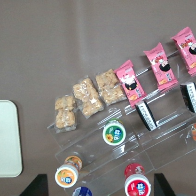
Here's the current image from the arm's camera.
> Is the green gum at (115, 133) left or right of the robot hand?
right
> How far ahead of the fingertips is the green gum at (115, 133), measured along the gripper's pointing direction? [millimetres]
275mm
